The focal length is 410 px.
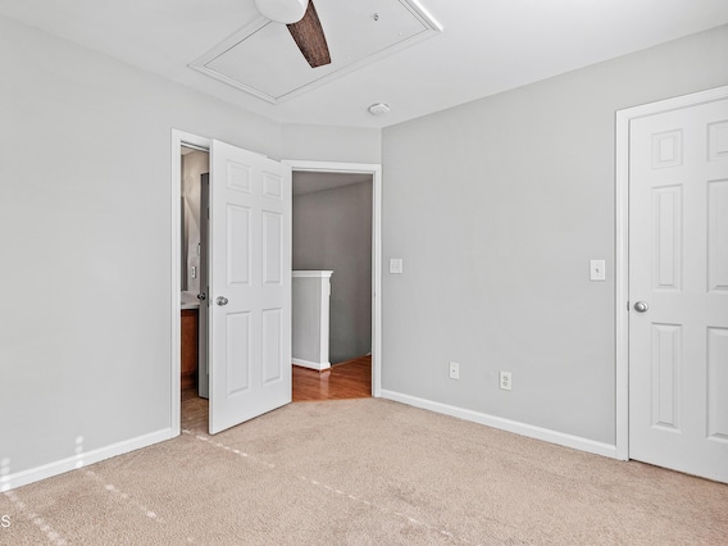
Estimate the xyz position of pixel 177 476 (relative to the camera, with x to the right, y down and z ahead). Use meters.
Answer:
(-1.01, 1.11, 2.26)

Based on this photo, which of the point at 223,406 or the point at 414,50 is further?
the point at 223,406

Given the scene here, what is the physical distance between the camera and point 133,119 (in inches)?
104

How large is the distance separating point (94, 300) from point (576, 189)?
3045 millimetres

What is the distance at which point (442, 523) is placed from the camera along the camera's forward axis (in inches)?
70.8

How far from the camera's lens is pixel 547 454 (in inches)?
97.4

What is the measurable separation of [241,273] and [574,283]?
7.61ft

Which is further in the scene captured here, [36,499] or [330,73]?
[330,73]

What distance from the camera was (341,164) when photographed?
3.61 metres

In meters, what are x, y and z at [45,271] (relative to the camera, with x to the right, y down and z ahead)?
(-1.73, -0.01, 2.28)

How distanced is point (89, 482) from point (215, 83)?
2545mm

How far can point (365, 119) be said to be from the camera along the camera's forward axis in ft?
11.3

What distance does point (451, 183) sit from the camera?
3.20 m

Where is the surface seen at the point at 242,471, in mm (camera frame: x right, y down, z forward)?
(-673, 1106, 2303)

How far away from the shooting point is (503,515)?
1843 mm

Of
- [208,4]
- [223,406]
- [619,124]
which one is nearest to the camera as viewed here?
[208,4]

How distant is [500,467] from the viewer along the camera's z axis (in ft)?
7.58

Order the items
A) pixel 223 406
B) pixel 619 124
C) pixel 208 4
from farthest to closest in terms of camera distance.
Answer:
pixel 223 406, pixel 619 124, pixel 208 4

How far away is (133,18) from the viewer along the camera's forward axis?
7.12ft

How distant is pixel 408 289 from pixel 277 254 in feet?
3.73

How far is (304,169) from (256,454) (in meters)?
2.30

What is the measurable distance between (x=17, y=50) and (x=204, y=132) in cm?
106

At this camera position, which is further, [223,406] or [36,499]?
[223,406]
